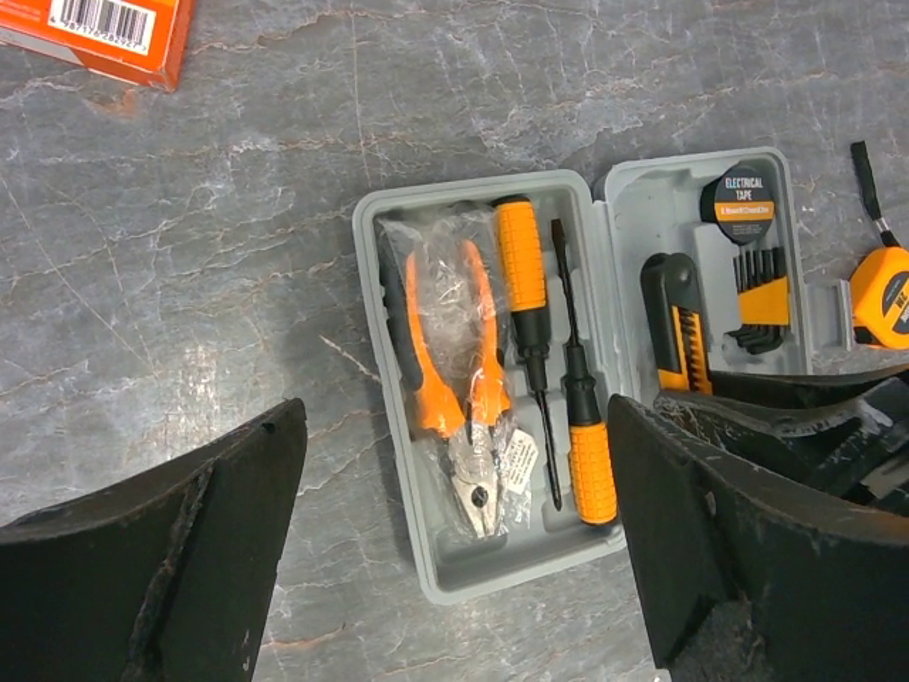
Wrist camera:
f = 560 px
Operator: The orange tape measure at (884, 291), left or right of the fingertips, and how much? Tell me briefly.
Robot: Estimate: 0.266 meters to the right.
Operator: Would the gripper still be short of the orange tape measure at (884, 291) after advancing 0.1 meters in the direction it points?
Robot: Yes.
